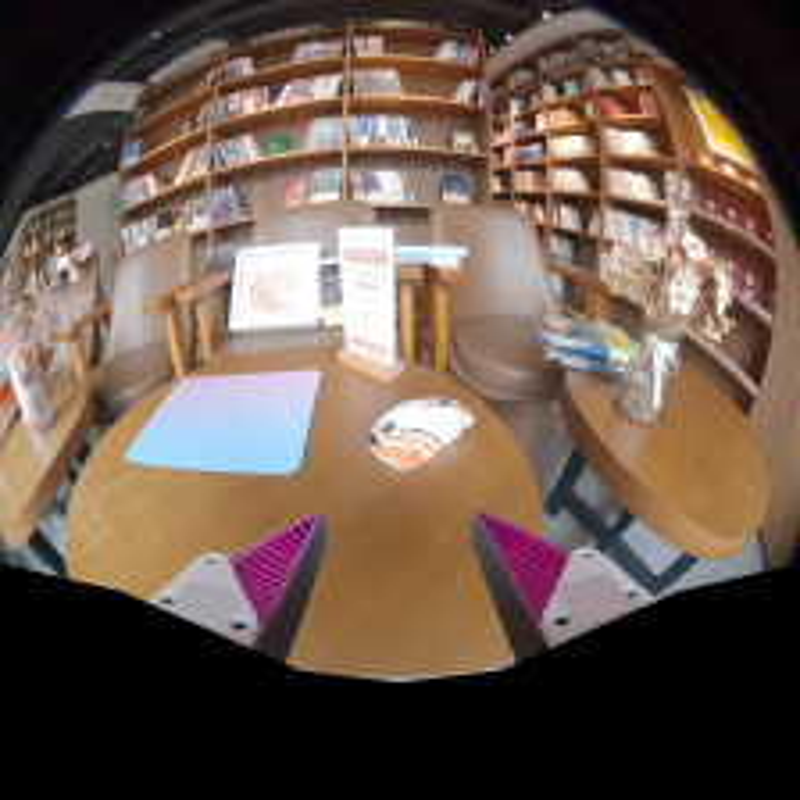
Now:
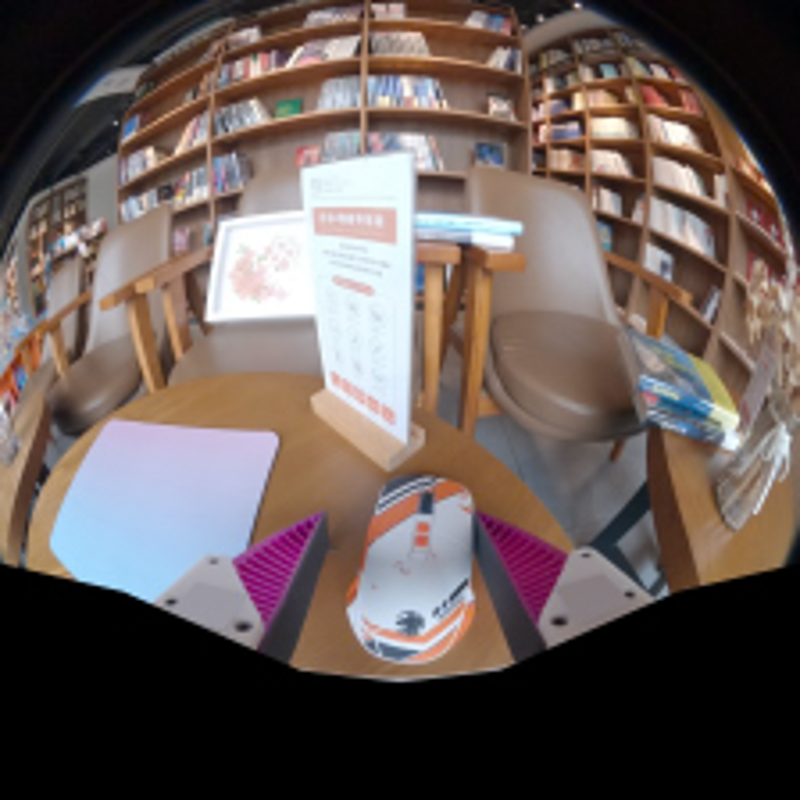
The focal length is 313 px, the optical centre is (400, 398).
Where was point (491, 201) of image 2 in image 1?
[449, 230]
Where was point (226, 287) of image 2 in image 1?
[245, 303]
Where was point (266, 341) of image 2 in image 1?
[283, 341]
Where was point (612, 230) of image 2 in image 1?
[572, 243]
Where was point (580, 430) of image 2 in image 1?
[520, 390]
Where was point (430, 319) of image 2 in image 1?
[404, 321]
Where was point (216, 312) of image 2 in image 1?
[237, 322]
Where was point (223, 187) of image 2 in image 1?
[220, 218]
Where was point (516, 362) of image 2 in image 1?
[469, 347]
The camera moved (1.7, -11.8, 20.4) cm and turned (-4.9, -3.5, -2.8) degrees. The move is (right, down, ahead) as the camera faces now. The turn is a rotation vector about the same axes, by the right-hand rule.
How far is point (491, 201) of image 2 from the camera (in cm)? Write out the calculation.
Same point in image 1: (449, 230)
Lens distortion: too large to triangulate
Depth ~ 66.6 cm
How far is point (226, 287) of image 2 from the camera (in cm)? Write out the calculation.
Same point in image 1: (245, 303)
Lens distortion: too large to triangulate
Depth ~ 65.9 cm
